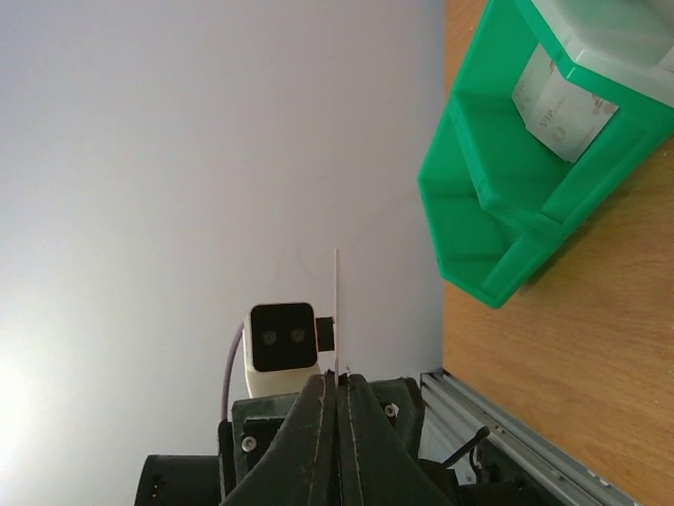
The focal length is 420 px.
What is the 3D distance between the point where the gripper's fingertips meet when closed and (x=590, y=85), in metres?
0.25

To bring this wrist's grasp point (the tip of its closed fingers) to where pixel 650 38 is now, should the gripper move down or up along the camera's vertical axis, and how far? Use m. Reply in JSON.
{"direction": "up", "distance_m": 0.159}

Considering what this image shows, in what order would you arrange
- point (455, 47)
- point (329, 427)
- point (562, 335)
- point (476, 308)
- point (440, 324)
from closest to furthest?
point (329, 427), point (562, 335), point (476, 308), point (455, 47), point (440, 324)

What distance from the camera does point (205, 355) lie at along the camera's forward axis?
642mm

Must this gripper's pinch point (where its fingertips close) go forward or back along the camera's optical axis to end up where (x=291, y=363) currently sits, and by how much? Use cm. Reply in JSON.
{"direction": "forward", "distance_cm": 15.8}

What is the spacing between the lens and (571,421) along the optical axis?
0.35 meters

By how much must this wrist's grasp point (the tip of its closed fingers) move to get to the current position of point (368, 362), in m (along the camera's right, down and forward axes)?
(0.056, 0.152, 0.593)

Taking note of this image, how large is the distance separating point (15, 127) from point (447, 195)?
60.1cm

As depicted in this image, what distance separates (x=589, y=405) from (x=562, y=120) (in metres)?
0.23

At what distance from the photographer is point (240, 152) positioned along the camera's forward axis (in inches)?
25.53

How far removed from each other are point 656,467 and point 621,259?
13.9 centimetres

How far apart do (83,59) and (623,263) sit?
713 mm

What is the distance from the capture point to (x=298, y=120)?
66.4 cm

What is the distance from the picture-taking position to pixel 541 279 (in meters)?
0.39

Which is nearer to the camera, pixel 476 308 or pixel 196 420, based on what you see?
pixel 476 308

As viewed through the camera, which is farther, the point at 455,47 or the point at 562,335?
the point at 455,47

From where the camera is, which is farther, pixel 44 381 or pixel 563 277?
pixel 44 381

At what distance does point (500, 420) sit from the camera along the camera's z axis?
1.510ft

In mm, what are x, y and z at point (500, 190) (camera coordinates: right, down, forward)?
(134, -48, 331)

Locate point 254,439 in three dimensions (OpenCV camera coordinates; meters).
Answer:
(-0.038, 0.091, 0.199)

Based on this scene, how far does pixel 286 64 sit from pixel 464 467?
63.5 cm

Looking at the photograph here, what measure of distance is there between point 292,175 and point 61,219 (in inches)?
13.54

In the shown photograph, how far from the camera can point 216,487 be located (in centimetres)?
26.1

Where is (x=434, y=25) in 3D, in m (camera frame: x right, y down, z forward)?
(0.171, -0.381, 0.698)

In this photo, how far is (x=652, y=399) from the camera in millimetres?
274

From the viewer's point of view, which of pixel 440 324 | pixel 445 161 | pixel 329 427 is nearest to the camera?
pixel 329 427

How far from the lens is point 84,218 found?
0.60m
